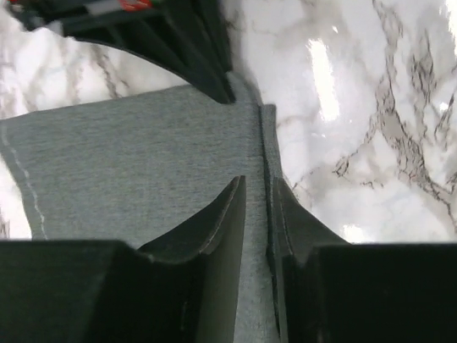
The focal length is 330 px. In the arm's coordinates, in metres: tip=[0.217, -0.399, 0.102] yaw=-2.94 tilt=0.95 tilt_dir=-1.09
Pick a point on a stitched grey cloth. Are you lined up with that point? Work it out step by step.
Stitched grey cloth: at (123, 168)
Spot straight below the gripper: (310, 173)
Offset right in the picture ≈ -0.156 m
Offset up in the picture ≈ 0.002 m
Picture right, in the arm's axes = (cos(yaw), sin(yaw)) = (cos(-2.94), sin(-2.94)) = (-0.980, -0.200)
Picture up, in the arm's axes = (-sin(yaw), cos(yaw)) = (0.200, -0.980)
Move = offset right × picture right + offset up × picture up = -0.156 × (-0.980, -0.200) + 0.002 × (0.200, -0.980) = (0.153, 0.029) m
New position = tip + move = (0.217, -0.399) + (0.153, 0.029) = (0.370, -0.370) m
Length of the move = √(0.153² + 0.029²) = 0.156 m
Lined up (within 0.02 m)? 0.156 ≥ 0.02, so no
